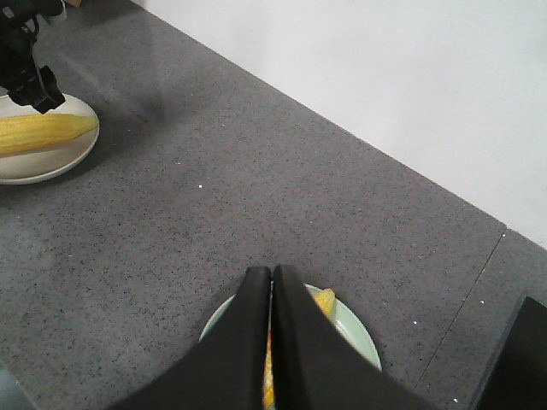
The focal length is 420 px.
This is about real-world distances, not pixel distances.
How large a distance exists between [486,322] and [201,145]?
47.8cm

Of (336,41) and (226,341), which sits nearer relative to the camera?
(226,341)

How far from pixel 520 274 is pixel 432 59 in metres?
0.33

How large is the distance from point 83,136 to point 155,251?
23.4 centimetres

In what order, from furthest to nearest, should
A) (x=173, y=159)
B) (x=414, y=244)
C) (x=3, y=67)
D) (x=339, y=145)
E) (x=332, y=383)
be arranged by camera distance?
1. (x=339, y=145)
2. (x=173, y=159)
3. (x=414, y=244)
4. (x=3, y=67)
5. (x=332, y=383)

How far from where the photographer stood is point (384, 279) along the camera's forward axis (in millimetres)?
560

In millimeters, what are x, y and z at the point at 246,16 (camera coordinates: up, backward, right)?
(322, -770, -49)

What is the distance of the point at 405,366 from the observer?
486mm

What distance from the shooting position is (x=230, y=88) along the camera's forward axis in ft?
2.61

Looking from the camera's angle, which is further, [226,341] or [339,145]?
[339,145]

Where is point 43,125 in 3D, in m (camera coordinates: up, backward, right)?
(0.097, -0.609, -0.331)

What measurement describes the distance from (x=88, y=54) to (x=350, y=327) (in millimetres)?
687

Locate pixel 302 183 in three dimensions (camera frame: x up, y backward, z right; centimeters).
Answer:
(1.6, -65.8, 4.4)

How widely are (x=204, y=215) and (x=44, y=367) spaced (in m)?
0.25

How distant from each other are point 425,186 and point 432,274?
0.17 meters

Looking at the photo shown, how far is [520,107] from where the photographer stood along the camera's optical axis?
0.55m

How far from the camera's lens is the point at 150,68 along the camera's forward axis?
802 millimetres

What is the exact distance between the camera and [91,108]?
2.324 ft

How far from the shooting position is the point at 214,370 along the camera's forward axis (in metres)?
0.07

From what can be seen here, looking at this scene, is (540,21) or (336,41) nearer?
(540,21)

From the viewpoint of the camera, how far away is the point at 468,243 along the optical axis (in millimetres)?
621

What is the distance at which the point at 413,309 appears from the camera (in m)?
0.54

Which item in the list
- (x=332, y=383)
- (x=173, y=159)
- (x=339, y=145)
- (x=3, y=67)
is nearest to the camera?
(x=332, y=383)
